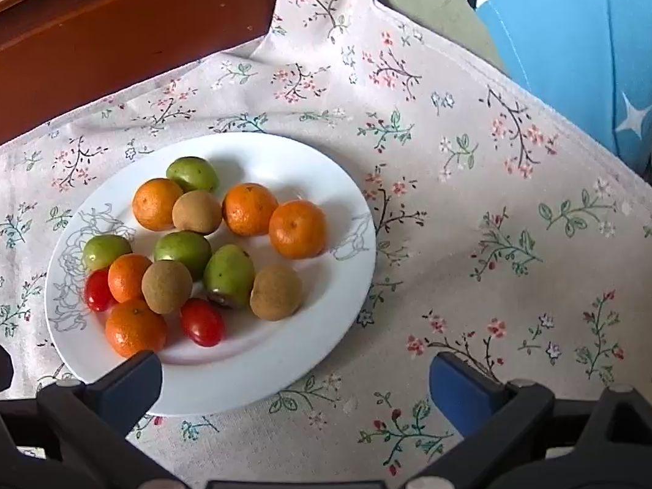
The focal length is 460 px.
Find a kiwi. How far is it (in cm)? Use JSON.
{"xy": [275, 298], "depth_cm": 23.0}
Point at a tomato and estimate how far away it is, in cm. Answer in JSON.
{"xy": [201, 320], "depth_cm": 22.9}
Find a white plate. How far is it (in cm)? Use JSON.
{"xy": [258, 358], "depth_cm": 22.4}
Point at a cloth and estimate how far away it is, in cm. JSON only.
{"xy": [531, 256], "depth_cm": 24.5}
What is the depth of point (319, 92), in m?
0.369
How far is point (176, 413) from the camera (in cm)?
20.5
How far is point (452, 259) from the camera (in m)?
0.254
